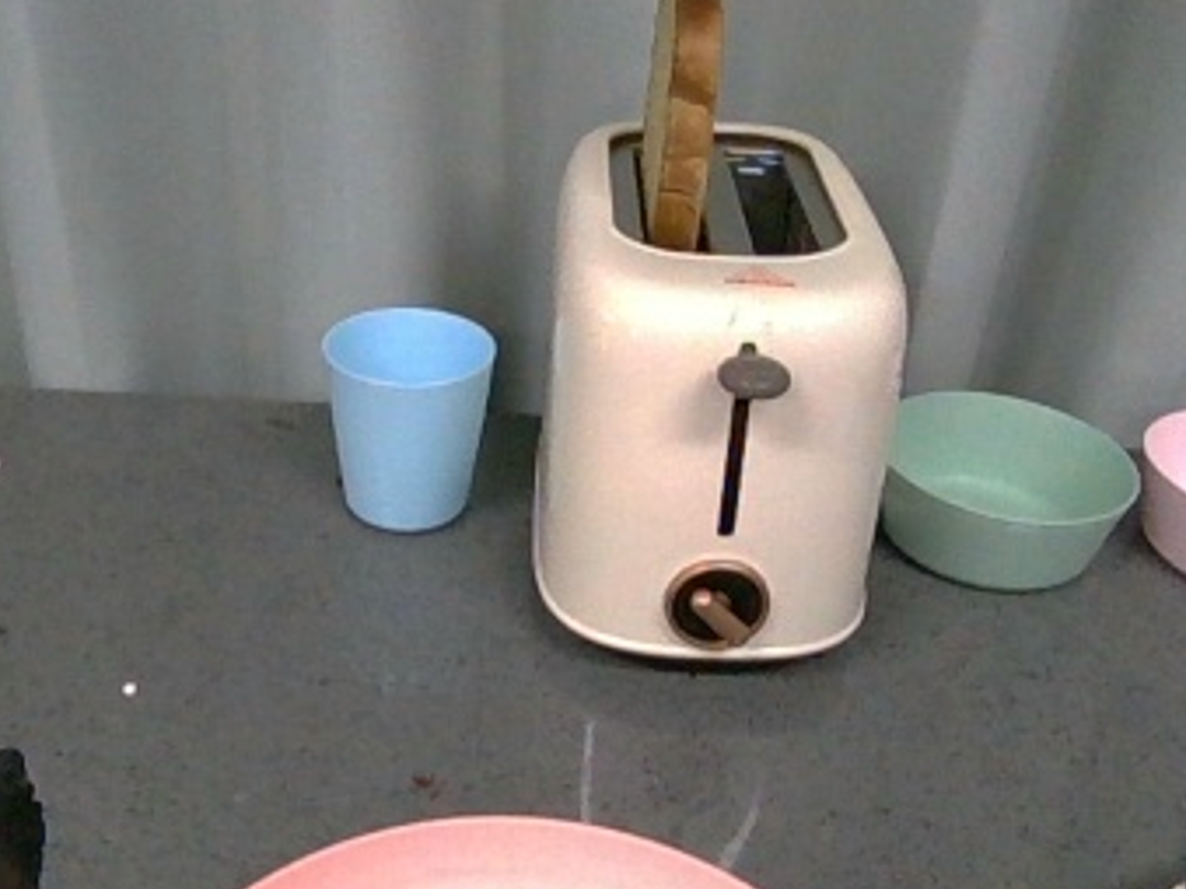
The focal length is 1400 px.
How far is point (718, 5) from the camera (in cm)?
52.3
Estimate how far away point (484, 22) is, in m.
0.69
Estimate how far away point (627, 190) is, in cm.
58.6
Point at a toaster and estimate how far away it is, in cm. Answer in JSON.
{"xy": [722, 376], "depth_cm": 47.6}
